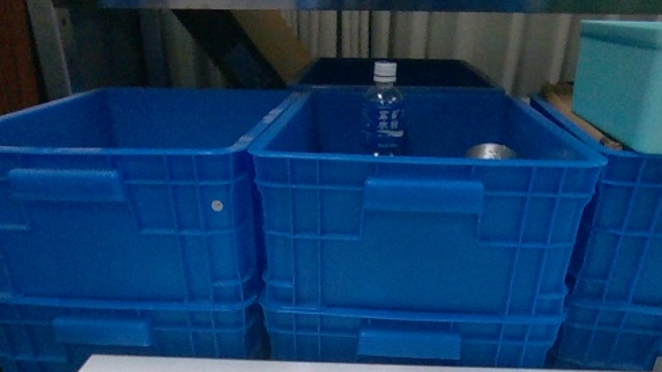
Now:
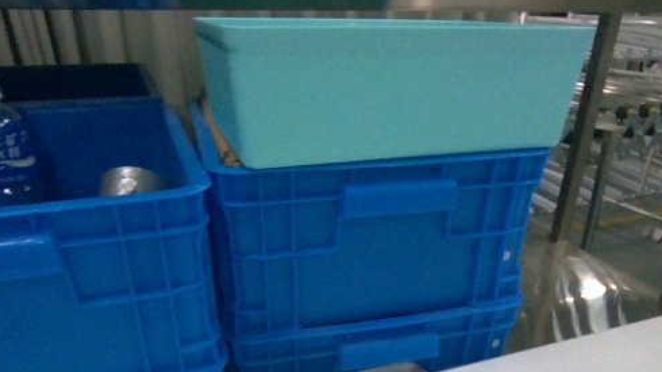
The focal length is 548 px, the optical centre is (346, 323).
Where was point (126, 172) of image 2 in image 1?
[491, 148]
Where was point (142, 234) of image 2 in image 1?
[544, 193]
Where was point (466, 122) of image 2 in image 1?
out of view
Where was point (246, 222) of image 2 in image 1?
[616, 199]
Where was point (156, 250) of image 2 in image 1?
[549, 209]
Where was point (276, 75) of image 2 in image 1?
out of view
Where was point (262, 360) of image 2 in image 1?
[588, 325]
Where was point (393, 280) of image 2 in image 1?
out of view
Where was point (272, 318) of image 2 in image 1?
[609, 289]
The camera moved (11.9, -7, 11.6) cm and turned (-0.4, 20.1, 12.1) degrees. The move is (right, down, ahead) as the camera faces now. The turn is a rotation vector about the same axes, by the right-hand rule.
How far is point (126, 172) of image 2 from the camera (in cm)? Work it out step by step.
Same point in image 1: (491, 148)
Lens distortion: small
With the camera's turn undone = (491, 148) rotated by (0.4, -20.1, -12.1) degrees = (257, 141)
Disparity in x = 257 - 126 = 131 px
Pixels from centre = 257 - 346 = -89 px
Depth = (focal length × move right - pixels from centre × move ahead) / disparity = (548 × 11.9 - (-89) × 11.6) / 131 = (6521.2 - (-1032.4)) / 131 = 7553.6 / 131 = 57.7 cm
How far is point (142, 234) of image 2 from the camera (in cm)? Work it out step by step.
Same point in image 1: (544, 193)
Lens distortion: small
With the camera's turn undone = (544, 193) rotated by (0.4, -20.1, -12.1) degrees = (315, 179)
Disparity in x = 315 - 142 = 173 px
Pixels from centre = 315 - 346 = -31 px
Depth = (focal length × move right - pixels from centre × move ahead) / disparity = (548 × 11.9 - (-31) × 11.6) / 173 = (6521.2 - (-359.6)) / 173 = 6880.8 / 173 = 39.8 cm
